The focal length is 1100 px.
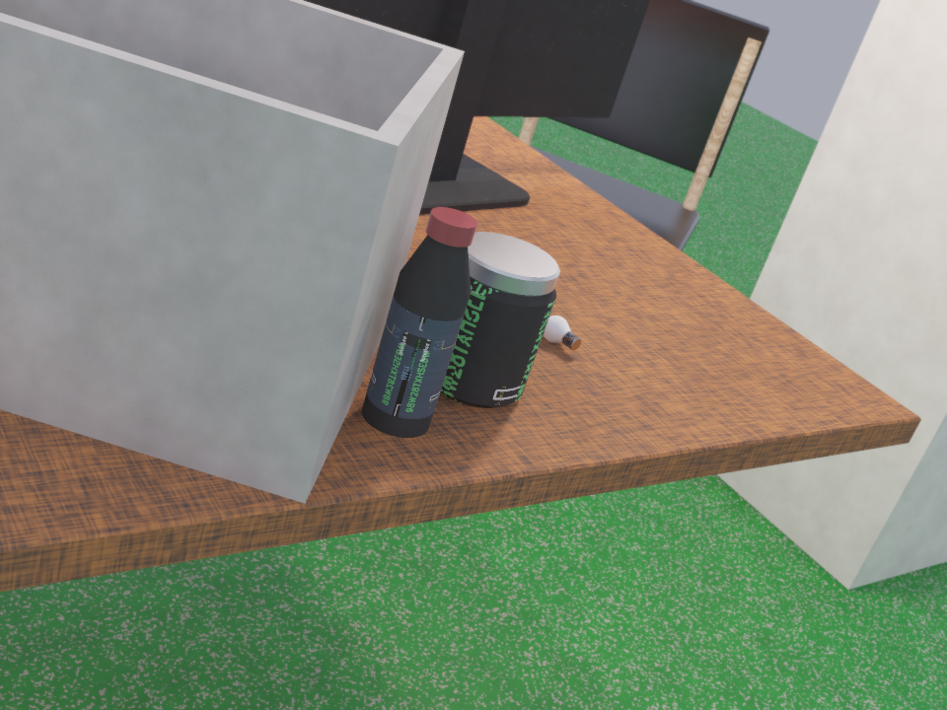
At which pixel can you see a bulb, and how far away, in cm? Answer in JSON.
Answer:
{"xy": [560, 332], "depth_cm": 91.0}

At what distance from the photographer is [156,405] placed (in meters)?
0.621

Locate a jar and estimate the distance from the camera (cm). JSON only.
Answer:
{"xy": [501, 320], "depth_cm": 75.4}

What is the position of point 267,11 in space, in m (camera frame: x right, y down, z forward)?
(-0.142, -0.238, 0.764)

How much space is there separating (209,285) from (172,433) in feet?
0.319

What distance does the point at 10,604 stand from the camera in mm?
1460

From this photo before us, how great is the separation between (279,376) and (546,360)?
1.091 ft

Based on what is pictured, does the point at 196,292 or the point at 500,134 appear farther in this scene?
the point at 500,134

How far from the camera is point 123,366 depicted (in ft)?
2.008

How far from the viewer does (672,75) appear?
7.329 feet

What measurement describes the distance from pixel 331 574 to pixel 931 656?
1078 millimetres

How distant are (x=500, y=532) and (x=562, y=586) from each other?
0.153 m

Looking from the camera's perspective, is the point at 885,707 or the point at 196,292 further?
the point at 885,707

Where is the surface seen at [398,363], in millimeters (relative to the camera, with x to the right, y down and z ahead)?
(-48, 5, 705)

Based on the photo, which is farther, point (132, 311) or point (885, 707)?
point (885, 707)

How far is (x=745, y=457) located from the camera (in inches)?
34.41

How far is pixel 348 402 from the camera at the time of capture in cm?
72.1

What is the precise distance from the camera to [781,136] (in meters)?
5.615

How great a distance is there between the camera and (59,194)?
0.572 m
